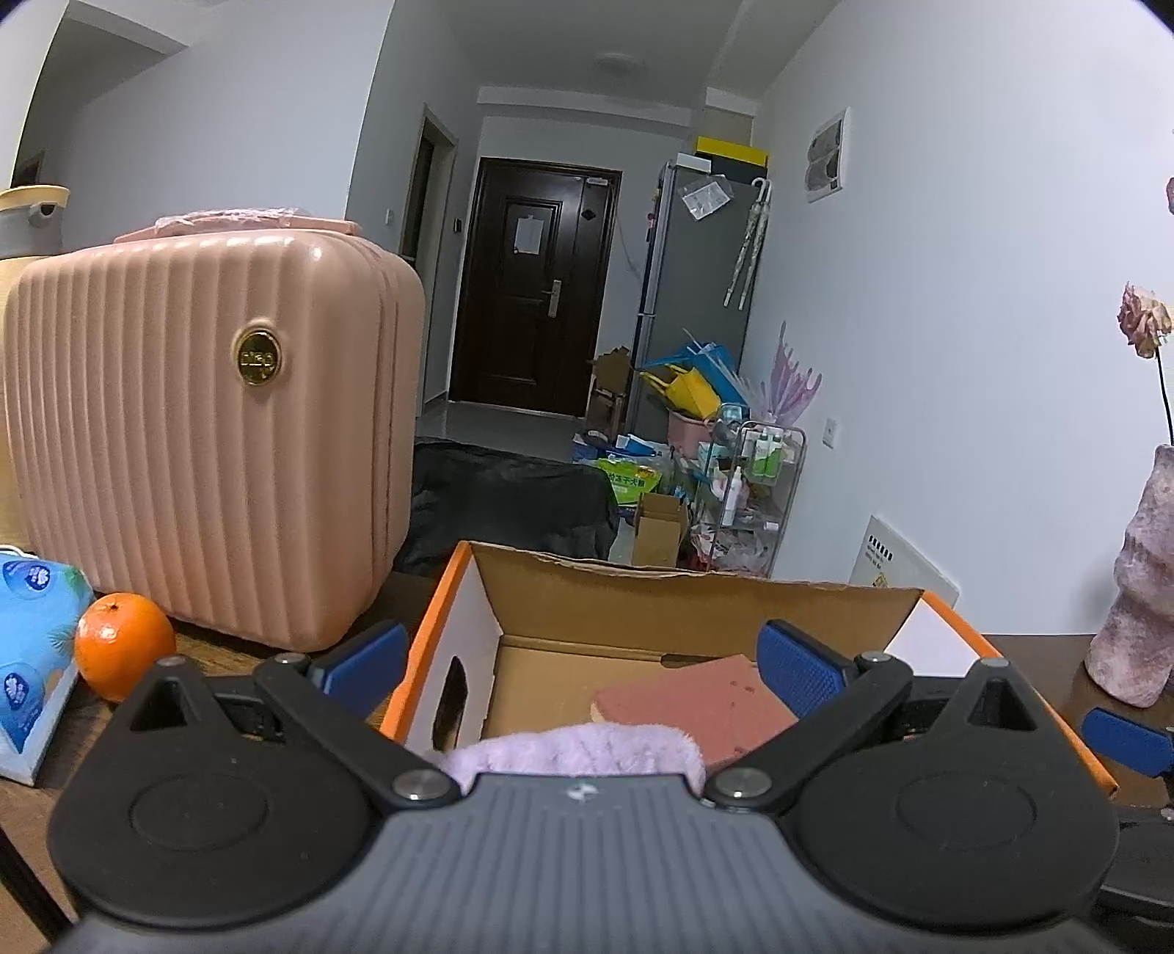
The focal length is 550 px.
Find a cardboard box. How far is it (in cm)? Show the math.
Position in the image: (662, 518)
Edge pixels: (635, 529), (685, 532)
Size in pixels = √((685 − 635)² + (532 − 529)²) = 50 px
True size ≈ 18.6 cm
Depth = focal length × true size ÷ size in pixels = 550 × 18.6 ÷ 50 = 204.6 cm
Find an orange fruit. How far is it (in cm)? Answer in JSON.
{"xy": [124, 630], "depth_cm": 20.0}
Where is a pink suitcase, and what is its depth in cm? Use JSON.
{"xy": [210, 395], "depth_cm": 22.1}
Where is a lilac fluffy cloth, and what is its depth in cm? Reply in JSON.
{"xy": [596, 746], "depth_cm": 14.5}
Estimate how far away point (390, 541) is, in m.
0.338
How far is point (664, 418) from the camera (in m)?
2.778
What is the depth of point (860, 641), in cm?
35.4
